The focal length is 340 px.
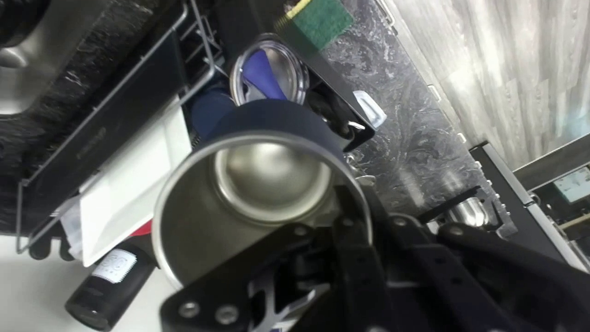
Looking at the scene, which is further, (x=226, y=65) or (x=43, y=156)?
(x=43, y=156)

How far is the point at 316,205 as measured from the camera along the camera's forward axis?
0.212 m

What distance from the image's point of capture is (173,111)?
1.100ft

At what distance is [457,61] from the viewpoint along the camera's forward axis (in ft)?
7.213

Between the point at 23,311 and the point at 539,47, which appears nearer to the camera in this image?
the point at 23,311

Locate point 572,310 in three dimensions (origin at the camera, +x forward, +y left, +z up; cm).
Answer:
(8.9, -7.2, -3.7)

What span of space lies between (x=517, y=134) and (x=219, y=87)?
3.952m

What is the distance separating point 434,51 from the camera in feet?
6.773

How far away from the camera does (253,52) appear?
1.038 ft

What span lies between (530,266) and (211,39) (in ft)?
1.044

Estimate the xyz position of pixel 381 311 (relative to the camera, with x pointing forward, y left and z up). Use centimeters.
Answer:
(7.4, -1.9, -3.2)

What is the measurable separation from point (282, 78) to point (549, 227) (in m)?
3.433

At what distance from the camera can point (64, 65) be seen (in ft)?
1.440

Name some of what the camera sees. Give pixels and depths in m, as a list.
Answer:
- thermos (272, 118): 0.145 m

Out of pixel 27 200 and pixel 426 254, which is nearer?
pixel 426 254

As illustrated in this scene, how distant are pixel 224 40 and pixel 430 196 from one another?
4.076ft

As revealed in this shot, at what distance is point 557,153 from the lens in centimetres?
445.0

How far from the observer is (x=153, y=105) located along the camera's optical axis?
13.66 inches
